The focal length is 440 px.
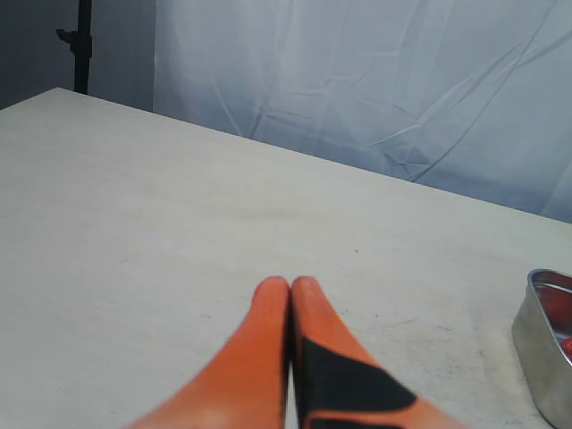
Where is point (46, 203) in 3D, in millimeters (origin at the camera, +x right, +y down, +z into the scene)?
(-233, 8, 433)

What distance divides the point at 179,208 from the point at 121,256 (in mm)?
99

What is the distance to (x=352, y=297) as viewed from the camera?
417mm

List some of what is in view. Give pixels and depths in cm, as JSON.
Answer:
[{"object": "lunch box", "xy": [541, 357], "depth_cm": 35.1}]

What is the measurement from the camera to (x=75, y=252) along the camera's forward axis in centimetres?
38.4

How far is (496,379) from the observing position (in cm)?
36.9

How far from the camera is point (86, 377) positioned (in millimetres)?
288

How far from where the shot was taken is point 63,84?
2.737 feet

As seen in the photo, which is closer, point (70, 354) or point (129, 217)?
point (70, 354)

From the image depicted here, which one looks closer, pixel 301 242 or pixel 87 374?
pixel 87 374

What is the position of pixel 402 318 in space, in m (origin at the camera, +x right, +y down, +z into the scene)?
(0.109, 0.114, 0.407)

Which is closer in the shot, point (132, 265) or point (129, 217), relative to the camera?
point (132, 265)

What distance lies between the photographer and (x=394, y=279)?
456mm

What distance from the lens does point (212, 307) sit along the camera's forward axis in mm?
365

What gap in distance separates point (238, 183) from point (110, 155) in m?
0.159

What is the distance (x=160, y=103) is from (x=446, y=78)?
468 mm

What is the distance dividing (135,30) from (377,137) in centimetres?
42.9

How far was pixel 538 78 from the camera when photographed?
2.139 feet
